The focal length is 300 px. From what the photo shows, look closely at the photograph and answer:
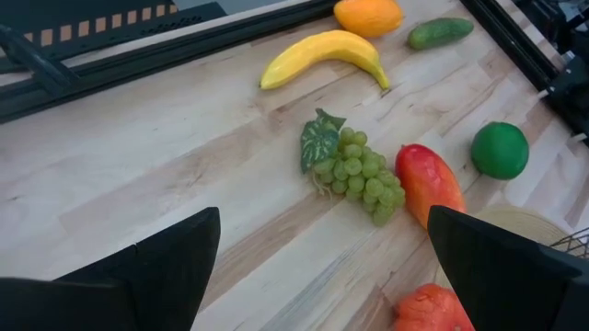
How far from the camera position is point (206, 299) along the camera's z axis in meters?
0.256

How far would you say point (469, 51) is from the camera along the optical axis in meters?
0.559

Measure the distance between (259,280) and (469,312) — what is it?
21.9cm

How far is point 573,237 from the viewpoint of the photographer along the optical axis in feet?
1.508

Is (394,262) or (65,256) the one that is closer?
(65,256)

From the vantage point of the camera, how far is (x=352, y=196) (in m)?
0.329

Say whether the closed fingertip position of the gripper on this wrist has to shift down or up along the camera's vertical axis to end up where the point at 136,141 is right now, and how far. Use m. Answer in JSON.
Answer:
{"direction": "up", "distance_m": 0.046}

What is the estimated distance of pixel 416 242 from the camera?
355 millimetres

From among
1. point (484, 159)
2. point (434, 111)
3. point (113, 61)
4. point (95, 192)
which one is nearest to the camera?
point (95, 192)

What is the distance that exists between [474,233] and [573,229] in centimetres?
55.4

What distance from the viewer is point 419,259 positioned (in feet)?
1.137

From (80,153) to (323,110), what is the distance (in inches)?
9.83

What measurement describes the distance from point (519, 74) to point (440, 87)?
24.7 centimetres

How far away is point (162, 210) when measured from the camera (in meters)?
0.270

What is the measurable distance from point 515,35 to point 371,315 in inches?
25.71

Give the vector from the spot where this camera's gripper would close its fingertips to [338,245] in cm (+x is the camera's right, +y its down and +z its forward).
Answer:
(3.4, 6.2, 20.9)

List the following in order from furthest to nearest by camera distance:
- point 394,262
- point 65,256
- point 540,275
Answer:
point 394,262 > point 65,256 > point 540,275

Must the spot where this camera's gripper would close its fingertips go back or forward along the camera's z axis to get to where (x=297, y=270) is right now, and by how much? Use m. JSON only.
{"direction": "forward", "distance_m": 0.183}

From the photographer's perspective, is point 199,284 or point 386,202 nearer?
point 199,284

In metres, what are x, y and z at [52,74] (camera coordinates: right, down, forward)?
(-0.206, -0.079, 0.248)

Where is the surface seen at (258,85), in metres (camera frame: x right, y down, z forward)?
(-0.047, -0.101, 0.358)

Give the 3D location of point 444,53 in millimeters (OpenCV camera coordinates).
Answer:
(261, -205, 525)

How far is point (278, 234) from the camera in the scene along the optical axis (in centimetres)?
30.0

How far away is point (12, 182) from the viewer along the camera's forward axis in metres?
0.238

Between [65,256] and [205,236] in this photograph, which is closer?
[205,236]

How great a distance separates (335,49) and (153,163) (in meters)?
0.262

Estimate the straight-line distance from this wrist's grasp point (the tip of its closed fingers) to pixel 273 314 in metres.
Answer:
0.200
